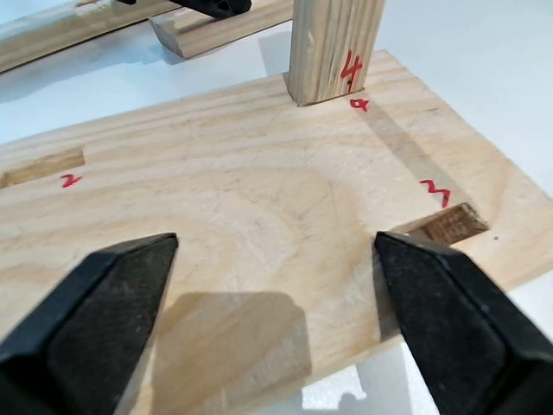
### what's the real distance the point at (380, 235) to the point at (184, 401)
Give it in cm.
around 7.8 centimetres

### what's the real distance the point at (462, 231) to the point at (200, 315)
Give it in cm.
around 10.4 centimetres

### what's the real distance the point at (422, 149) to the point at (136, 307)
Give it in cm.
around 12.5 centimetres

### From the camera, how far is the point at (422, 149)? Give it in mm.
around 116 millimetres

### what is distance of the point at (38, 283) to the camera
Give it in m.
around 0.091 metres

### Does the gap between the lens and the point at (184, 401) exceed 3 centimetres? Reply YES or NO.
YES

